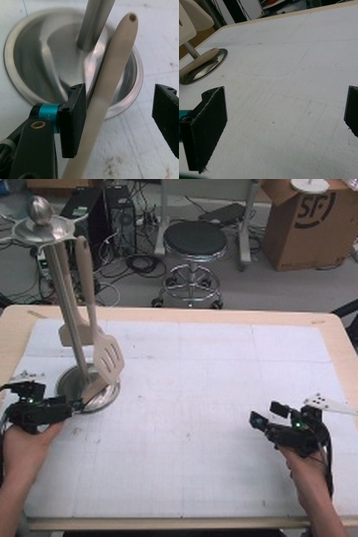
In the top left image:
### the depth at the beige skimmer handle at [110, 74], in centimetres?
15.1 centimetres

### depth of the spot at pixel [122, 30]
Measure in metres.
0.167 metres

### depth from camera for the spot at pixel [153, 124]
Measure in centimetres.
16.4 centimetres

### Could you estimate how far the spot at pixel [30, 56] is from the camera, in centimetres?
16.2 centimetres

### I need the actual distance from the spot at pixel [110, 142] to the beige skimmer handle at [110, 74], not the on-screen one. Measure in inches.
2.4 inches

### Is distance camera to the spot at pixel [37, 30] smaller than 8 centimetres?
No

